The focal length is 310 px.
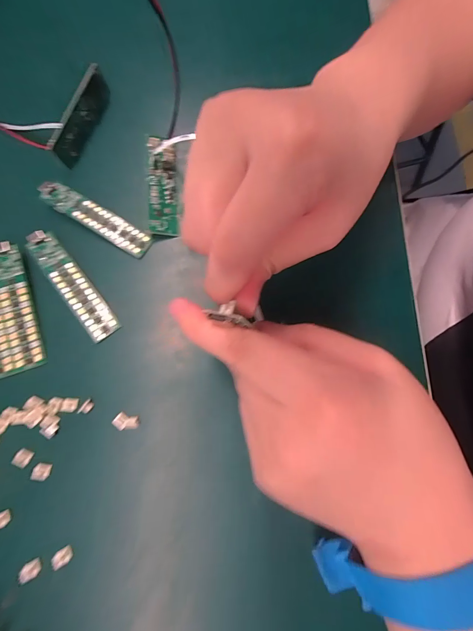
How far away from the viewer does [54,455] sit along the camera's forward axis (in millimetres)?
186

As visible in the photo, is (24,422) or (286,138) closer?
(286,138)

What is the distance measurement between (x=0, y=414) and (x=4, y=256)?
3.99 inches

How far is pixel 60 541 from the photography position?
0.575 ft

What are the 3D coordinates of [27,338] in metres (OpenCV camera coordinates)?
(-0.133, 0.015, 0.199)

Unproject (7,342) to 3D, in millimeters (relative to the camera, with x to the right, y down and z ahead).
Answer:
(-145, 17, 199)

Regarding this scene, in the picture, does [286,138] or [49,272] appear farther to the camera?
[49,272]

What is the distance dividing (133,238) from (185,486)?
0.535 ft

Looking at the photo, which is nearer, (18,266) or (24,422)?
(24,422)

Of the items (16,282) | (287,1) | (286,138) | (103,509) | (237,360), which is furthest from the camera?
(287,1)

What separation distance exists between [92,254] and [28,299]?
5.0 cm

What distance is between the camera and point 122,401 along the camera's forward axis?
191 mm

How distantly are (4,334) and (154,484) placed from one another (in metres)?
0.133

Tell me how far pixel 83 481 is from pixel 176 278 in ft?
0.443

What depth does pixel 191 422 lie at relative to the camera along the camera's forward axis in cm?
18.4

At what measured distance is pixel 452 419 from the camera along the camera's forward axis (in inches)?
8.11

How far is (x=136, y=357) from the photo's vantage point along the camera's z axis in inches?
7.84

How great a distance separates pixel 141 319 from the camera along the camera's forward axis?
206 millimetres

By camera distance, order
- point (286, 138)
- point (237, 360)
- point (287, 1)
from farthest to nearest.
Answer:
point (287, 1)
point (237, 360)
point (286, 138)

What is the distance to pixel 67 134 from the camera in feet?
0.763

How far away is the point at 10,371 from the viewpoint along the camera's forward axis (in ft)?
0.641

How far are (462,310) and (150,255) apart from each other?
0.740ft

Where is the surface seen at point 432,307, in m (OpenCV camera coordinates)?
(0.161, -0.007, 0.257)
